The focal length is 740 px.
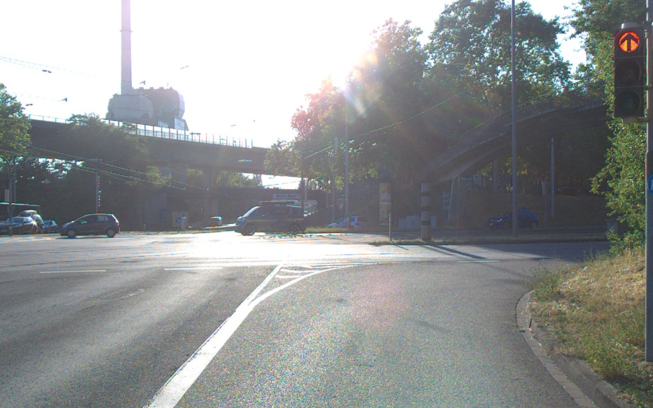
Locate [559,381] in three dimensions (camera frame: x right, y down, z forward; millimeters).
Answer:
(2151, 1563, 6730)

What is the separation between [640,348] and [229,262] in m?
15.6

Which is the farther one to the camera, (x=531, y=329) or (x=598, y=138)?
(x=598, y=138)

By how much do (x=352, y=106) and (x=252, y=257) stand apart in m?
56.2

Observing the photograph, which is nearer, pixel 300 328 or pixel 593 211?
pixel 300 328

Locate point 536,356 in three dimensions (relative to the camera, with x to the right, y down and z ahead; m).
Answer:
(2.28, 1.58, 7.97)

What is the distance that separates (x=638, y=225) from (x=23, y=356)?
9604mm

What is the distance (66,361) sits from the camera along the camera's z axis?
24.9ft

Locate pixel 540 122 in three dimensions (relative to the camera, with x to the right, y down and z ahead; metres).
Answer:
(12.72, -4.63, 43.58)

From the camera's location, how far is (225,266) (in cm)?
1995

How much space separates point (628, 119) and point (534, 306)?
186 inches

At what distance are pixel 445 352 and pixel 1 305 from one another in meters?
7.59

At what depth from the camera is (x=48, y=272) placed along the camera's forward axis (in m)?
18.1

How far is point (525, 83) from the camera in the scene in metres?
70.9

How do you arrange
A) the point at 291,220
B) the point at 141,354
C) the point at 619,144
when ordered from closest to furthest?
1. the point at 141,354
2. the point at 619,144
3. the point at 291,220

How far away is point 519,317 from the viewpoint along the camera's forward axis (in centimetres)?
1089

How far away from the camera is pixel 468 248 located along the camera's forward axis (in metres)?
28.2

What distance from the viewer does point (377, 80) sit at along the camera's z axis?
78456 mm

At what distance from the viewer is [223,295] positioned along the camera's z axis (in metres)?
13.4

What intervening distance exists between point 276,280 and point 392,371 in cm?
931

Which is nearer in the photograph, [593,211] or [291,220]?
[291,220]

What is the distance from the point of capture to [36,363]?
7537 mm

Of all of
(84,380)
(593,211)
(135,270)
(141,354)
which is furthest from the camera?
(593,211)
